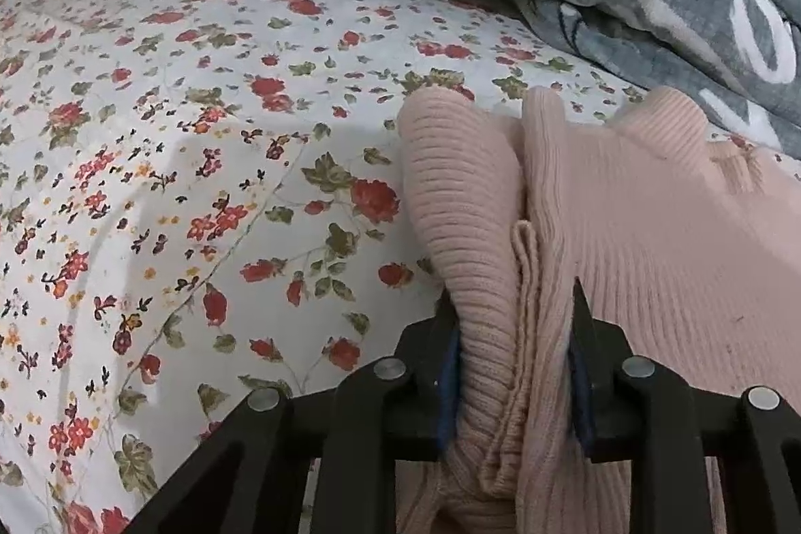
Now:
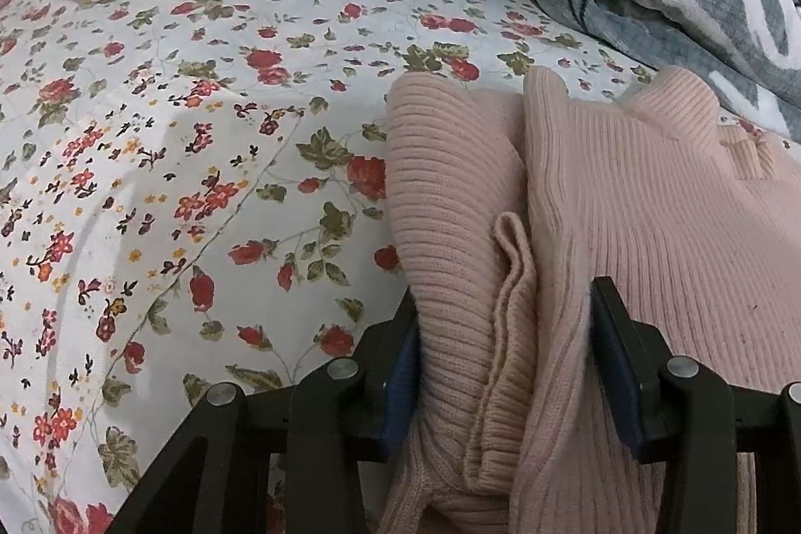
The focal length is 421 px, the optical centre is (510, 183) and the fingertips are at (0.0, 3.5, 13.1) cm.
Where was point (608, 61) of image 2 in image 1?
[600, 83]
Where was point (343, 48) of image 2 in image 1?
[343, 75]
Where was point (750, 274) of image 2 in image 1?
[738, 286]
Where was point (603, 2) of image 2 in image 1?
[594, 24]
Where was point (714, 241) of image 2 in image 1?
[701, 256]
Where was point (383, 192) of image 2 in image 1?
[384, 213]
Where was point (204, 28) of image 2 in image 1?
[209, 55]
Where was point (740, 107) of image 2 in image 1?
[730, 123]
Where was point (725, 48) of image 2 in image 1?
[714, 65]
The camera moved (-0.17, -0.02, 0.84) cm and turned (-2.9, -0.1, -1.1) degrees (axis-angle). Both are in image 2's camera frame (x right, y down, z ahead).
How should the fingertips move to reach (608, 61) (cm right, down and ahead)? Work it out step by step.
Same point in image 1: (600, 83)
Lens distortion: small
With the camera's turn undone = (600, 83) rotated by (2.9, 0.1, 1.1) degrees = (604, 62)
Disparity in x = 604 - 608 = -4 px, too small to triangulate
Depth ≈ 27.7 cm
Right of the camera ≈ 6.8 cm
Down from the camera ≈ -8.4 cm
From the fingertips = (right, down, depth) - fingertips = (6.8, -8.4, 27.7) - (0.0, 3.5, 13.1) = (6.8, -11.9, 14.6) cm
Between the fingers? no
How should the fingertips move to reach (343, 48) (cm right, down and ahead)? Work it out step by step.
Same point in image 1: (343, 75)
Lens distortion: too large to triangulate
Depth ≈ 19.4 cm
Right of the camera ≈ -8.5 cm
Down from the camera ≈ -6.8 cm
From the fingertips = (right, down, depth) - fingertips = (-8.5, -6.8, 19.4) - (0.0, 3.5, 13.1) = (-8.5, -10.3, 6.3) cm
Between the fingers? no
